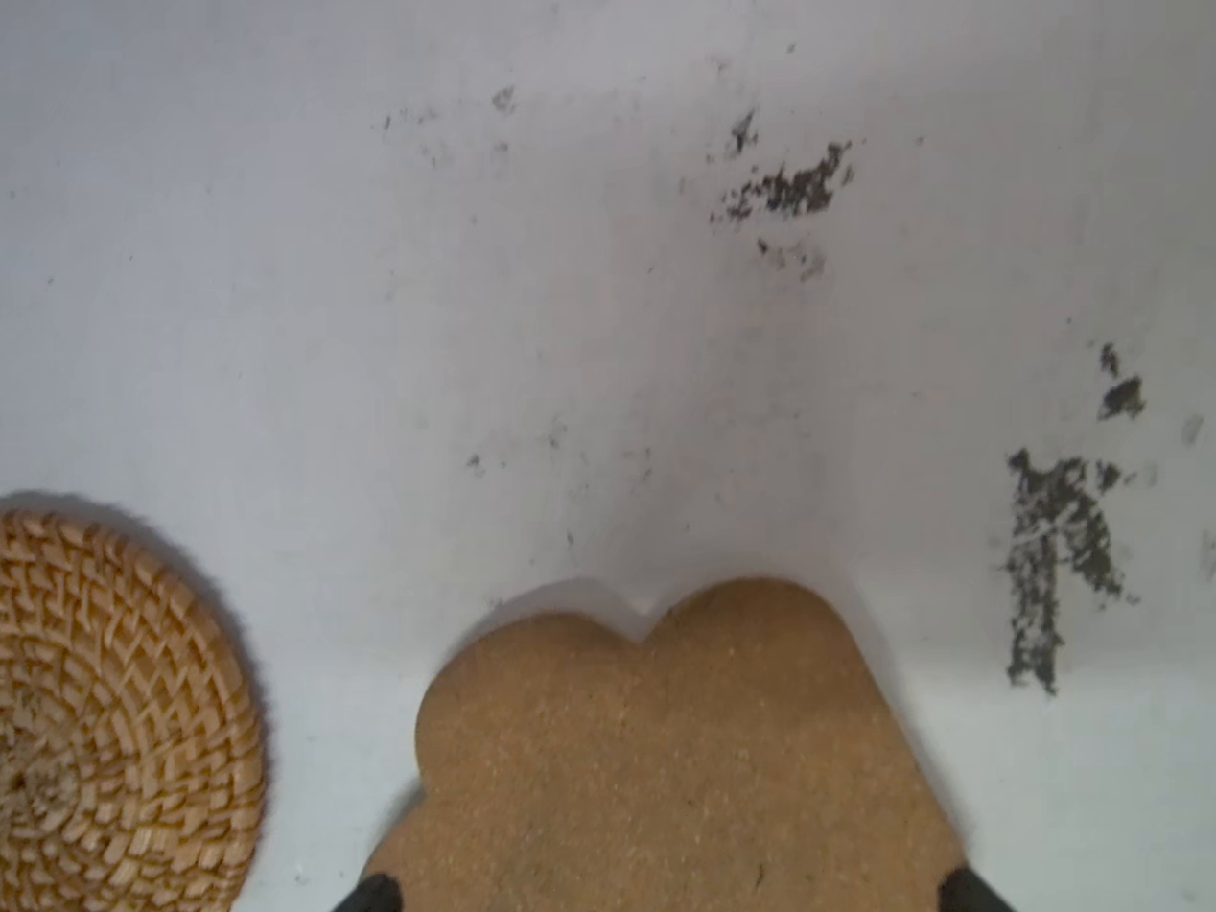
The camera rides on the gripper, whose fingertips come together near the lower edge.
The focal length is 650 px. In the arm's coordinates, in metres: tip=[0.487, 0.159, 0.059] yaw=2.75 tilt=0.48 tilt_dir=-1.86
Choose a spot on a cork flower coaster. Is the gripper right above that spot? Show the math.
Cork flower coaster: at (652, 785)
Going straight down, the gripper lands at: (681, 802)
Error right in the picture ≈ -0.007 m
Error up in the picture ≈ 0.003 m
Picture right, in the arm's axes = (cos(yaw), sin(yaw)) = (cos(2.75), sin(2.75)) = (-0.924, 0.382)
Picture up, in the arm's axes = (-sin(yaw), cos(yaw)) = (-0.382, -0.924)
Move = error right * picture right + error up * picture up = -0.007 * (-0.924, 0.382) + 0.003 * (-0.382, -0.924) = (0.005, -0.005) m
Goal = tip + move = (0.487, 0.159) + (0.005, -0.005) = (0.492, 0.154) m
Distance to move = sqrt(0.005^2 + (-0.005)^2) = 0.007 m
Lined up (within 0.02 m)? 0.007 < 0.02, so yes
